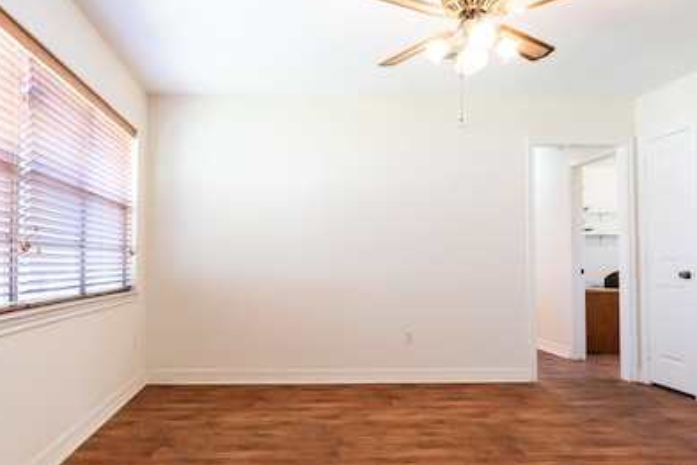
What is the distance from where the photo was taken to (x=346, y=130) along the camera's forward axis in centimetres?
412

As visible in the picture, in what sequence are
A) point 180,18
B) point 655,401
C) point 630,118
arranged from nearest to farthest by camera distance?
point 180,18
point 655,401
point 630,118

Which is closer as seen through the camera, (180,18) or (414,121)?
(180,18)

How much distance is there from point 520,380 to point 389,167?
2.16 metres

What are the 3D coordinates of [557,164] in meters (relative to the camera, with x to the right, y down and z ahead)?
(2.28, -0.75, 5.46)

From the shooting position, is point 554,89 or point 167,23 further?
point 554,89

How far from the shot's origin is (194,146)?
394 centimetres

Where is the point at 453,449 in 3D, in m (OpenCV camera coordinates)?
(0.57, 1.22, 2.64)

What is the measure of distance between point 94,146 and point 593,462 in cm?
340

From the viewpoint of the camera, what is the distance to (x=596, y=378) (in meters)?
4.37

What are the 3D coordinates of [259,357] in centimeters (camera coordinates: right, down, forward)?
(-78, 108, 393)

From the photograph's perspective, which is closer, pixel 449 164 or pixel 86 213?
pixel 86 213

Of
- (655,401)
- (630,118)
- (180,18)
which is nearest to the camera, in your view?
(180,18)

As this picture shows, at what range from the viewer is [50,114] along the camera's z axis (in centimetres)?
228

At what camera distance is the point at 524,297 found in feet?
13.8

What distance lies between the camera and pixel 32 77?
6.90 feet

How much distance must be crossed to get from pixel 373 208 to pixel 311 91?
113 cm

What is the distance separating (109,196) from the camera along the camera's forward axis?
3.12 m

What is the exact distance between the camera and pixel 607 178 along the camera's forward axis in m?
6.83

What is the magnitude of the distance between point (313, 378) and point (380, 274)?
1.08 metres

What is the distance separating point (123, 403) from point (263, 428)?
1142 mm

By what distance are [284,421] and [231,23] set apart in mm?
2508

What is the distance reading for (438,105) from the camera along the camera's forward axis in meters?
4.23
